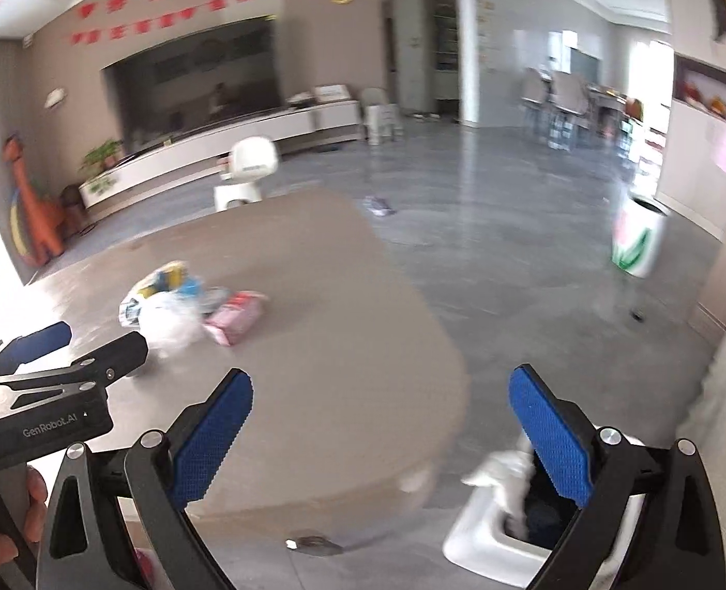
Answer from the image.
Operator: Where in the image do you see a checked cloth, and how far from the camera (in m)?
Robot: I don't see any checked cloth in this image.
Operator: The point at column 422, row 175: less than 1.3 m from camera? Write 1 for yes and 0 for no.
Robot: 0
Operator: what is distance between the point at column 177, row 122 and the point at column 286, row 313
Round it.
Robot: approx. 2.68 m
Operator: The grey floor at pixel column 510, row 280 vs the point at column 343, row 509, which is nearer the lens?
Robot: the point at column 343, row 509
